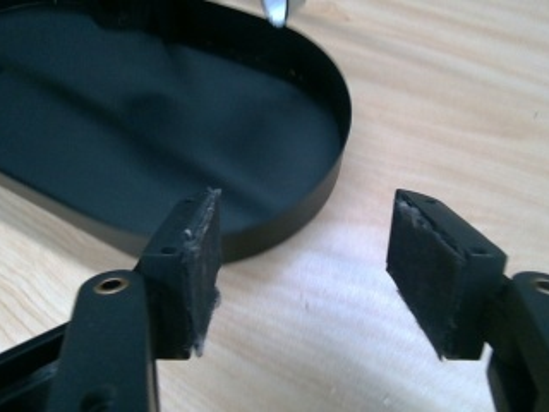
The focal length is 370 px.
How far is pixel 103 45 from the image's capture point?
25.7cm

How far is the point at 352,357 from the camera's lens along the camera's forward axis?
0.150m

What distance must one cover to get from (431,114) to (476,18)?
0.381ft

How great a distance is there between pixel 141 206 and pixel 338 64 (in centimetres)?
15.7

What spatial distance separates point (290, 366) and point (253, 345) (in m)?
0.017

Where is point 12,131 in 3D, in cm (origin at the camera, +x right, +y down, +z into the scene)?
(-15.3, -4.4, 21.6)

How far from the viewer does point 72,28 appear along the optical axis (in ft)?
0.874

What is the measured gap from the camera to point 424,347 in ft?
0.497

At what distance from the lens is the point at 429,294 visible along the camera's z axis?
0.273 ft

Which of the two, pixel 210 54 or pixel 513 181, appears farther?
pixel 210 54

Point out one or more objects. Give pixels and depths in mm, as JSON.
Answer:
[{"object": "table", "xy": [515, 103], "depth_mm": 228}]

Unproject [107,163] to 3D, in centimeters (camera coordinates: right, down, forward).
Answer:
(-9.2, -2.3, 20.5)

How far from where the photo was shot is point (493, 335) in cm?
7.2

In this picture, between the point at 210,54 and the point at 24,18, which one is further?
the point at 24,18

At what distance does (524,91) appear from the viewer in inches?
9.18

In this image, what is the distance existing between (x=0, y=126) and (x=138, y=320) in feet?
0.723

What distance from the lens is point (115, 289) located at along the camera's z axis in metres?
0.068

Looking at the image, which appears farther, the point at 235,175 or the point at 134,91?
the point at 134,91
